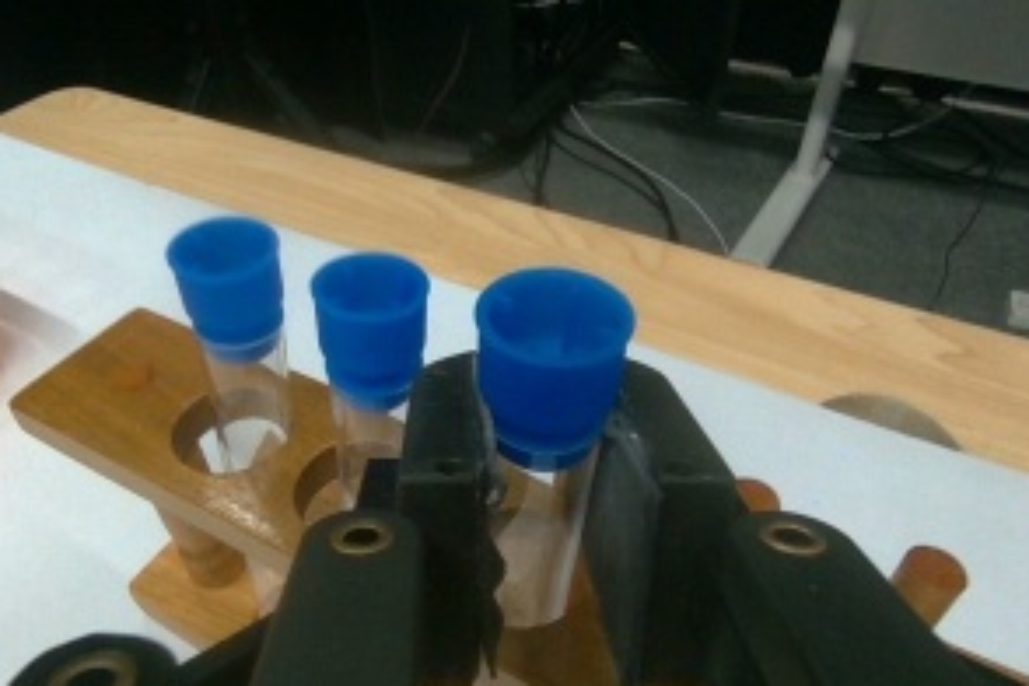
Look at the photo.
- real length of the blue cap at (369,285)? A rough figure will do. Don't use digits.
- Two centimetres
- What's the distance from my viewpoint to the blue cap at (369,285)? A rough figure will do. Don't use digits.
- Eleven centimetres
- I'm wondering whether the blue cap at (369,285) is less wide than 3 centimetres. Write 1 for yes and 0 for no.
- 1
